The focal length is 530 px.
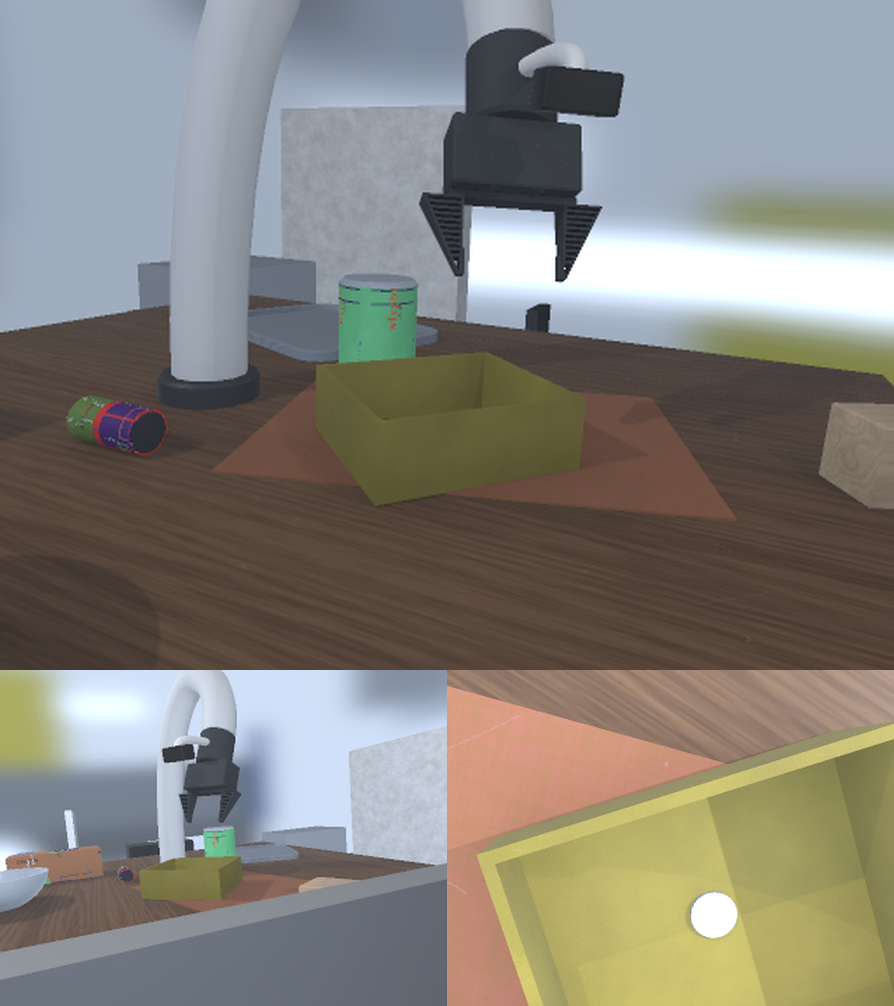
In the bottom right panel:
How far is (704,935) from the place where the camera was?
242 mm

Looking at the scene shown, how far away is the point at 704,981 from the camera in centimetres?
24.7

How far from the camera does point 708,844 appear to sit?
0.783 ft

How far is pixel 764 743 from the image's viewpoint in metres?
0.241

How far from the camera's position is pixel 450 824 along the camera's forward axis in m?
0.222

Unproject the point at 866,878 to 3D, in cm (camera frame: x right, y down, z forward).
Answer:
(8.7, 1.8, 25.0)

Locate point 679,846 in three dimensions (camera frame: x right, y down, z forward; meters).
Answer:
(0.004, 0.004, 0.237)

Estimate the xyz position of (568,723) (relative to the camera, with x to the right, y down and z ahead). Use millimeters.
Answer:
(-45, -50, 225)

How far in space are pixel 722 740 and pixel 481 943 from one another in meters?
0.142

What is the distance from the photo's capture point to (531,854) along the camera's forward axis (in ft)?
0.743

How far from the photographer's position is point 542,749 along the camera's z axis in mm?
224

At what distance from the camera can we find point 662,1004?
0.245 meters

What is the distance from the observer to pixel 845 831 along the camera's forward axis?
248 mm
